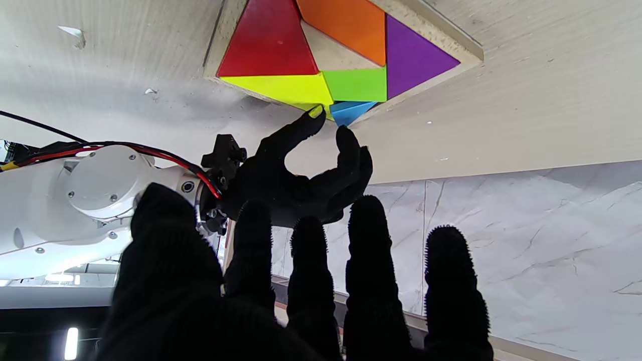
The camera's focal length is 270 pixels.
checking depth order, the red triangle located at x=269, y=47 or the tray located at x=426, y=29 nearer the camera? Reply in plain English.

The nearer to the camera, of the red triangle located at x=269, y=47 and the tray located at x=426, y=29, is the tray.

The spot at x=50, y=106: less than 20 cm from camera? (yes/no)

no

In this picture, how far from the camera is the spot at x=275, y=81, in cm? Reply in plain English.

The z-distance from the camera to the spot at x=275, y=81 is 23.5 cm.

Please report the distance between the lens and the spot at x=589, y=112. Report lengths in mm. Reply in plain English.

From the lens, the spot at x=589, y=112 is about 242 mm away.

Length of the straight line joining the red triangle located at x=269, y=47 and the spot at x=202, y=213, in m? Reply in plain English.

The 3D distance between the red triangle located at x=269, y=47 and the spot at x=202, y=213 comes to 0.164 m.

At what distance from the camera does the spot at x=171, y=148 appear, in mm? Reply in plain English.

The camera is separated from the spot at x=171, y=148 by 544 mm.

